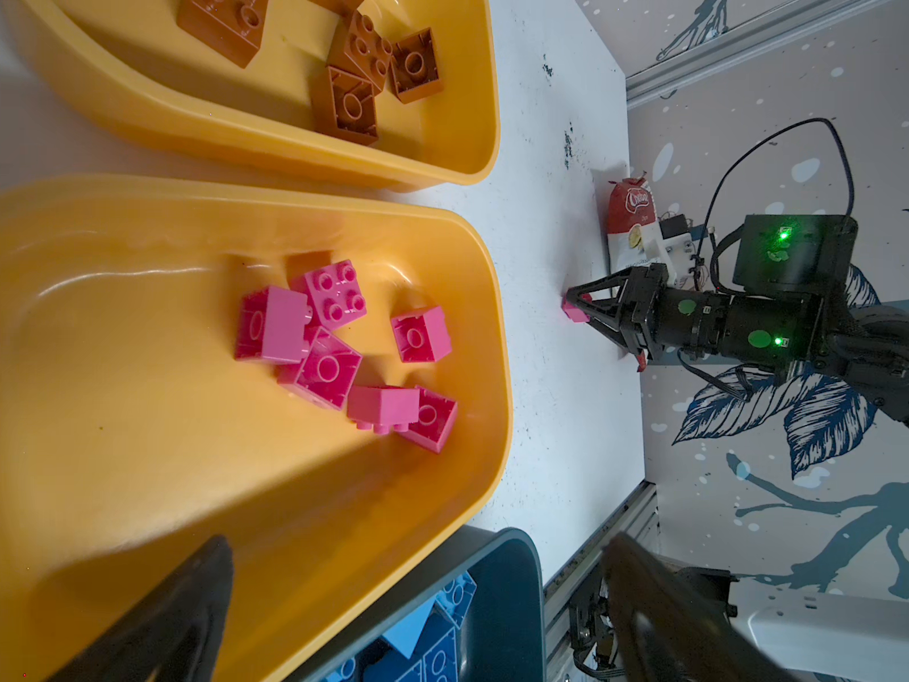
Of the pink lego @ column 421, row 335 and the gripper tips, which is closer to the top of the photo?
The pink lego @ column 421, row 335 is closer to the top edge than the gripper tips.
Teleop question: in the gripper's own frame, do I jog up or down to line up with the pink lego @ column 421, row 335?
It's down.
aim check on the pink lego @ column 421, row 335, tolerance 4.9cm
Yes.
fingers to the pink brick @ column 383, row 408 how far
My estimate: 12.3cm.
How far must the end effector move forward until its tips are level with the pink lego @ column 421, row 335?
16.5cm or so.
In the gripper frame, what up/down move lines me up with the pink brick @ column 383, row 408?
It's 4.5cm down in the gripper's frame.
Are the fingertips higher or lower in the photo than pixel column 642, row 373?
The fingertips are lower in the photo.
